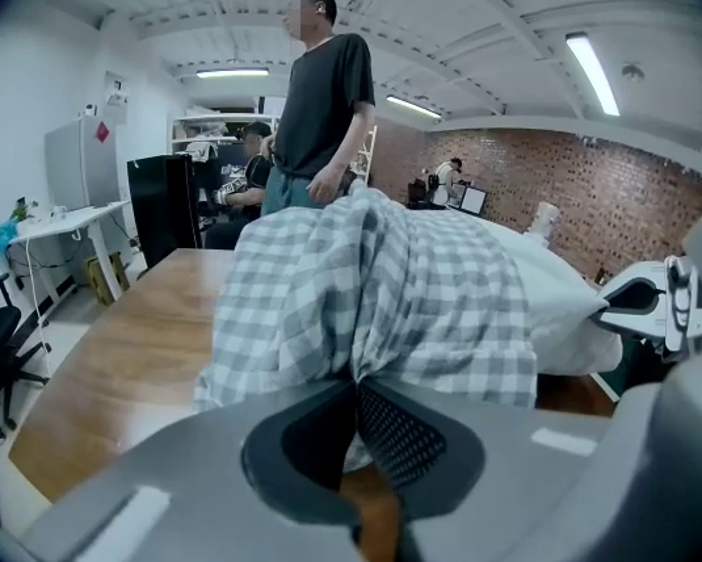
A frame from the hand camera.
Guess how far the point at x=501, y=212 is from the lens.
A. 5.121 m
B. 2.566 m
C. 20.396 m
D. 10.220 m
B. 2.566 m
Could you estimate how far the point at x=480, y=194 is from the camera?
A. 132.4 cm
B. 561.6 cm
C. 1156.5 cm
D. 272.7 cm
D. 272.7 cm
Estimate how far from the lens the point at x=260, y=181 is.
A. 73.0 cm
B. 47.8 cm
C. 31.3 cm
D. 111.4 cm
D. 111.4 cm
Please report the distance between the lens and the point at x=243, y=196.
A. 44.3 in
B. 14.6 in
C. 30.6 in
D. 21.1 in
A. 44.3 in
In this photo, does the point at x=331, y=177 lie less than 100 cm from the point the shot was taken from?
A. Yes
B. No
A. Yes
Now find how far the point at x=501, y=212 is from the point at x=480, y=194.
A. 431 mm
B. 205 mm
A. 431 mm
